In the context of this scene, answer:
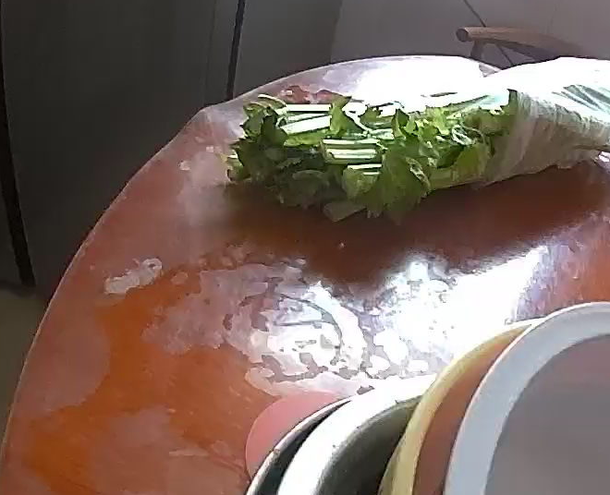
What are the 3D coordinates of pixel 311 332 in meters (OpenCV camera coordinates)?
(0.003, 0.039, 0.258)

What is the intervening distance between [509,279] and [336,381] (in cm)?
13.9

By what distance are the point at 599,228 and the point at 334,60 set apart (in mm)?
1155

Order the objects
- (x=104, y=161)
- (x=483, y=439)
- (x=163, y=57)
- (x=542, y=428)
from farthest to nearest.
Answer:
(x=104, y=161) → (x=163, y=57) → (x=542, y=428) → (x=483, y=439)

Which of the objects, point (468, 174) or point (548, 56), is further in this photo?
point (548, 56)

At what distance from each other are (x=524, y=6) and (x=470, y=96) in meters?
1.070

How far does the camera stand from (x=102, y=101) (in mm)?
941

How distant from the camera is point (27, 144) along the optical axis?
1.054 m

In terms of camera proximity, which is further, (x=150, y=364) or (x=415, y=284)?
(x=415, y=284)

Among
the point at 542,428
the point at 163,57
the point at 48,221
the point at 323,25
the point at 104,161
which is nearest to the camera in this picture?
the point at 542,428

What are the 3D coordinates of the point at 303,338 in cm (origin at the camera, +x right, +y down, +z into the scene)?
(-0.1, 4.1, 25.5)

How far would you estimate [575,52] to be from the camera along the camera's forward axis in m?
1.218

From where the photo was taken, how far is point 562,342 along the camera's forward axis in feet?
0.340

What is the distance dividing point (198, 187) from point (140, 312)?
0.373 ft

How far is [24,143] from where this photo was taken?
1.055 metres

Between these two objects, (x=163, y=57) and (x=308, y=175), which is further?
(x=163, y=57)

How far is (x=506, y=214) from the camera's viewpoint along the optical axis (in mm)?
380

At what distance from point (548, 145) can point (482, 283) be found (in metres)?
0.149

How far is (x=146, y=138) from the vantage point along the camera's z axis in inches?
37.47

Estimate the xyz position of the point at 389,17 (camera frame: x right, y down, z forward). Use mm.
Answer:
(183, -592, 1342)

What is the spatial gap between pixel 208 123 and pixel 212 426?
0.892 feet

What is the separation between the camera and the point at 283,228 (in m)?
0.323

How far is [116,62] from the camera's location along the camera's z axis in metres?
0.889
